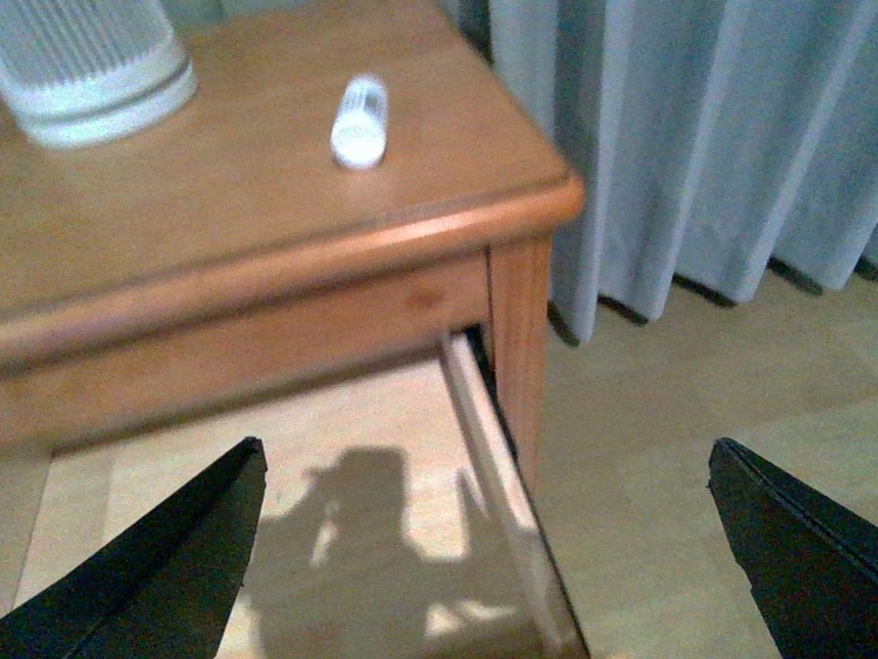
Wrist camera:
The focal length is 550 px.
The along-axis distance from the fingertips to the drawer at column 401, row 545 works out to 16.9cm.
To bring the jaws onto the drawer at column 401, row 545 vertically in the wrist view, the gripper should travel 23.4cm down.
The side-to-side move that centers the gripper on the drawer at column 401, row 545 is 3.4cm to the left.
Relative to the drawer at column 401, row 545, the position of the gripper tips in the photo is higher.
